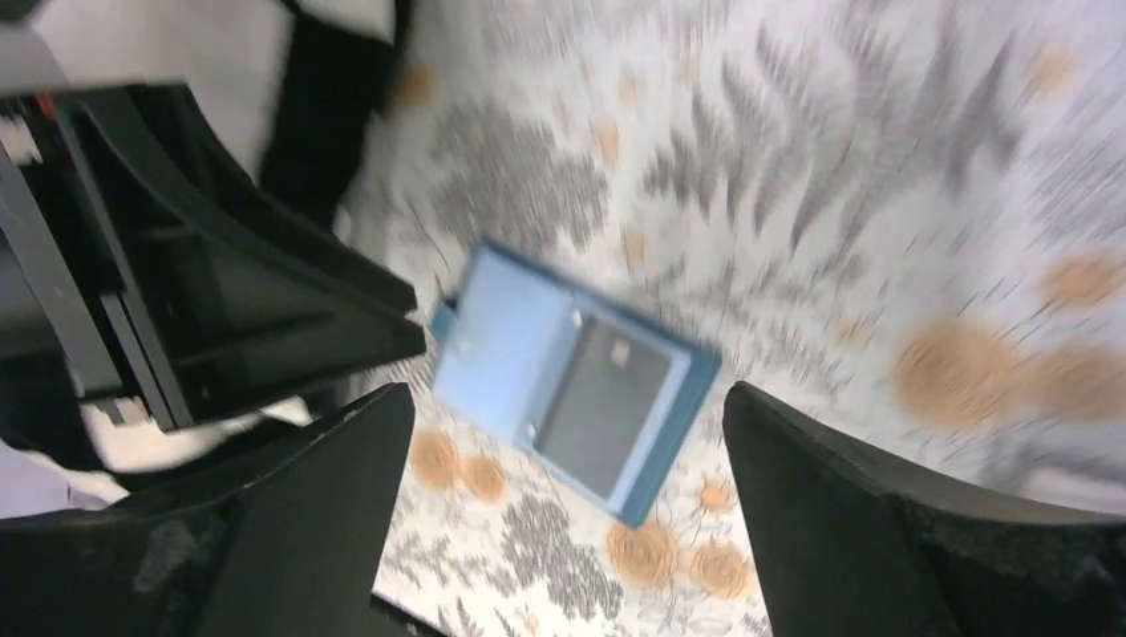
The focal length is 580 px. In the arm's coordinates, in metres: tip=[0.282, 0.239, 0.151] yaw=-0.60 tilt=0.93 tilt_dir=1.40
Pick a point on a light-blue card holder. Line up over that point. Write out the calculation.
Light-blue card holder: pixel (568, 377)
Where the gripper would land: (719, 345)
Error right in the picture ≈ -0.079 m
Error up in the picture ≈ -0.020 m
Picture right, in the arm's axes = (cos(yaw), sin(yaw)) = (cos(-0.60), sin(-0.60)) = (0.825, -0.565)
Picture up, in the arm's axes = (-sin(yaw), cos(yaw)) = (0.565, 0.825)
Move = error right × picture right + error up × picture up = -0.079 × (0.825, -0.565) + (-0.020) × (0.565, 0.825) = (-0.076, 0.028) m
Target = tip + move = (0.282, 0.239) + (-0.076, 0.028) = (0.206, 0.267) m
Distance to move = √((-0.076)² + 0.028²) = 0.081 m
Lined up before the move (within 0.02 m)? 0.081 ≥ 0.02, so no
